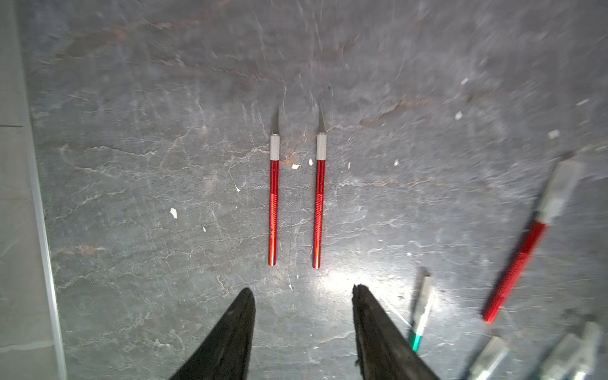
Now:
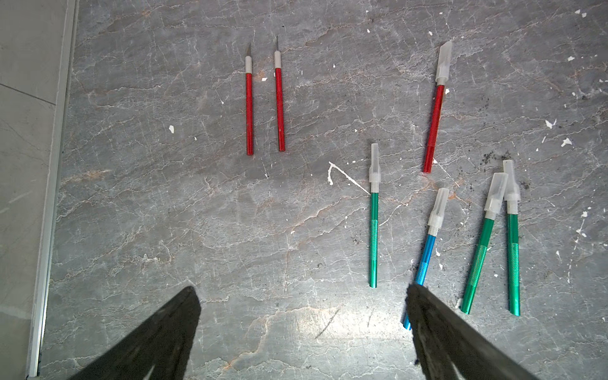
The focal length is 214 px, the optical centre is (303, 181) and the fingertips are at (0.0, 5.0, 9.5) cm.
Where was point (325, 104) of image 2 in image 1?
[374, 215]
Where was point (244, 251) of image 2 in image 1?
[262, 355]
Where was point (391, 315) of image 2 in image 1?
out of view
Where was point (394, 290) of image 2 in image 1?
out of view
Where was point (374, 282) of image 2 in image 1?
out of view
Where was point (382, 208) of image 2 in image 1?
[422, 343]
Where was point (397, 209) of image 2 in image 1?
[439, 346]
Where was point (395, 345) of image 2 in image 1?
out of view
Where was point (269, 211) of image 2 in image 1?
[291, 323]
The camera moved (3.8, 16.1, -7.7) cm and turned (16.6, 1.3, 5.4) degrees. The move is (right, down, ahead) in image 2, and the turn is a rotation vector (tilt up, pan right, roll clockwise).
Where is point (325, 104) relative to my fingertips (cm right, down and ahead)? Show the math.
In image 1: (374, 215)
Lens distortion: small
Without the rotation = (374, 215) rotated by (-16.6, -1.3, -5.4) degrees = (381, 275)
Parallax in y = 275 - 104 = 171 px
Pixels from centre = 275 - 181 = 94 px
Depth = (focal length * move down - pixels from centre * move ahead) / parallax = (214 * 16.1 - 94 * (-7.7)) / 171 = (3445.4 - (-723.8)) / 171 = 4169.2 / 171 = 24.4 cm
Right of the camera ≈ 2.5 cm
Down from the camera ≈ -8.2 cm
From the fingertips = (right, down, depth) - fingertips = (2.5, -8.2, 24.4) - (0.0, 5.0, 9.5) = (2.5, -13.2, 14.9) cm
If I closed now, would that point be between the fingertips? no
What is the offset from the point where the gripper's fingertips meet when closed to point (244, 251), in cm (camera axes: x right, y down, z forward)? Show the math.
In image 1: (262, 355)
Lens distortion: small
Without the rotation = (262, 355) rotated by (-16.6, -1.3, -5.4) degrees = (267, 502)
Parallax in y = 502 - 251 = 251 px
Pixels from centre = 502 - 181 = 321 px
Depth = (focal length * move down - pixels from centre * move ahead) / parallax = (214 * 16.1 - 321 * (-7.7)) / 251 = (3445.4 - (-2471.7)) / 251 = 5917.1 / 251 = 23.6 cm
Right of the camera ≈ -6.5 cm
Down from the camera ≈ 7.2 cm
From the fingertips = (right, down, depth) - fingertips = (-6.5, 7.2, 23.6) - (0.0, 5.0, 9.5) = (-6.5, 2.2, 14.1) cm
If I closed now, would that point be between the fingertips? no
